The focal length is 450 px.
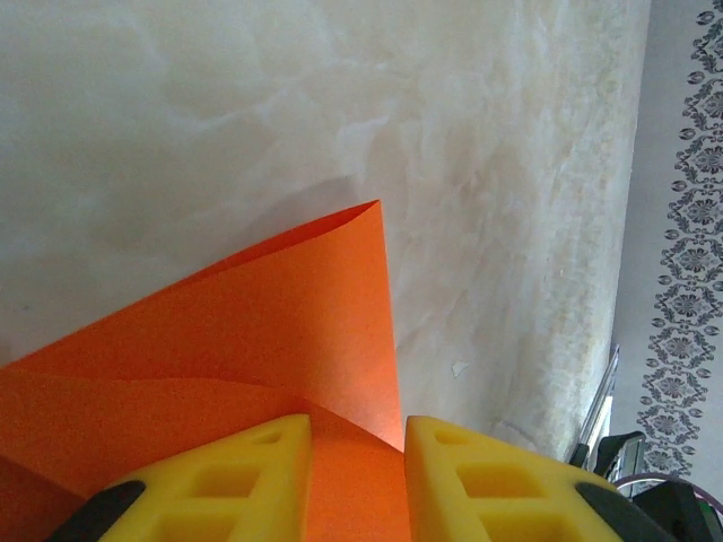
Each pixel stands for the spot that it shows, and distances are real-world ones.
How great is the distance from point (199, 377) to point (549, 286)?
24.3cm

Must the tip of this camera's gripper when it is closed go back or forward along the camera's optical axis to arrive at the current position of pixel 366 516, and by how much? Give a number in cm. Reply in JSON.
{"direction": "forward", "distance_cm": 1.9}

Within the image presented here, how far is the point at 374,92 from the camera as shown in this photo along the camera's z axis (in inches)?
4.25

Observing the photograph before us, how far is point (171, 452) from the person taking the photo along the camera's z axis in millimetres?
72

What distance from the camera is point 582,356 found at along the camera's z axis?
0.398 m

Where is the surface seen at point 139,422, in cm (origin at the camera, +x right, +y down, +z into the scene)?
(-3.3, 2.3, 6.8)

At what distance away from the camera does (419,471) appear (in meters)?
0.075

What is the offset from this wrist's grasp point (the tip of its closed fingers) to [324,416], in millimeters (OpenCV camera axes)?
(-7, -3, 5)

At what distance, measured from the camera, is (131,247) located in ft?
0.218

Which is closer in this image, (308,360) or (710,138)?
(308,360)

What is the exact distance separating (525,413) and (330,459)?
7.95 inches

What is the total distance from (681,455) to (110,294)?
77.3 cm

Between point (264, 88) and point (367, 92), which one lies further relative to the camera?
point (367, 92)

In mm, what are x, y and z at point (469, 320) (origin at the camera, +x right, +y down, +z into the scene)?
(45, 18, 175)

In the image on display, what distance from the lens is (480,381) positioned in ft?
0.642

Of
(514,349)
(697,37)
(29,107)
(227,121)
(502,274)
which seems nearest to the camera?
(29,107)

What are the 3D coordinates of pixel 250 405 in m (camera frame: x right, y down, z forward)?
(-0.020, 0.025, 0.084)

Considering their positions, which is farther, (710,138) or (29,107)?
(710,138)

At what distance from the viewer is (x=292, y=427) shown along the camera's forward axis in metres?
0.083

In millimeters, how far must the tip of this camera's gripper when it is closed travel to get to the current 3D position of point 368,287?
36

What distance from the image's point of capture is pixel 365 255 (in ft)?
0.357

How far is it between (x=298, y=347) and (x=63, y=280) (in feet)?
0.150

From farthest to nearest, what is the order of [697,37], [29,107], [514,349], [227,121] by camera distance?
[697,37] → [514,349] → [227,121] → [29,107]

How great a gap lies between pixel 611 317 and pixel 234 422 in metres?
0.561

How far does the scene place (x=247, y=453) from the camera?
7.3 centimetres

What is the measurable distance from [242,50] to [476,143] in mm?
103

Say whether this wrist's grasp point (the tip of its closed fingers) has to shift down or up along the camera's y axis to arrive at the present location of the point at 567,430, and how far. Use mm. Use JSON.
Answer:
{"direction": "down", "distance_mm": 105}
